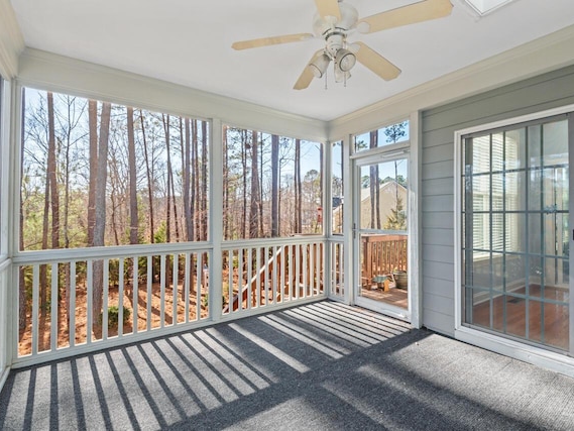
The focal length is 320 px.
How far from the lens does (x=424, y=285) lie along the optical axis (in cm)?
333

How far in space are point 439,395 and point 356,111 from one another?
3.12m

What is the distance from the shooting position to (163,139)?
329 centimetres

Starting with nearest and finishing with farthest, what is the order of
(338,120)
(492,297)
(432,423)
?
1. (432,423)
2. (492,297)
3. (338,120)

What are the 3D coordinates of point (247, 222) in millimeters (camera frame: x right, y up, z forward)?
(-483, -87, 3886)

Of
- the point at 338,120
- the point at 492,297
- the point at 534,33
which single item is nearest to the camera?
the point at 534,33

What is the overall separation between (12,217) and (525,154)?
4182 mm

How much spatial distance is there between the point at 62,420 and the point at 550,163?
151 inches

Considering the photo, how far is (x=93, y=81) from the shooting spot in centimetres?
278

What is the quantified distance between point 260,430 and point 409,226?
2.50 m

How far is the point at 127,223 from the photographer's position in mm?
3075

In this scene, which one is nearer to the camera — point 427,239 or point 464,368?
point 464,368

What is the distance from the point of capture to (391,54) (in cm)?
260

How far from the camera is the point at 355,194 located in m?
4.19

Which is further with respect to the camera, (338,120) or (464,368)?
(338,120)

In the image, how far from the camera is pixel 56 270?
2.70 m

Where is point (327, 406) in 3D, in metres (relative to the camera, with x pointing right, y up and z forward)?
(0.26, -1.22, 2.02)

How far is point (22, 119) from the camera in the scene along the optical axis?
2560 mm

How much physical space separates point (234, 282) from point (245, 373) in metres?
1.59

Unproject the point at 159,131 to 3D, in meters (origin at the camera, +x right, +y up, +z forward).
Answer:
(-1.31, 0.86, 3.26)

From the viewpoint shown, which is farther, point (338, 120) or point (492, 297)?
point (338, 120)

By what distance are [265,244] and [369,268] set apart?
139 cm

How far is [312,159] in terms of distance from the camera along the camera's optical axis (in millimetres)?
4433
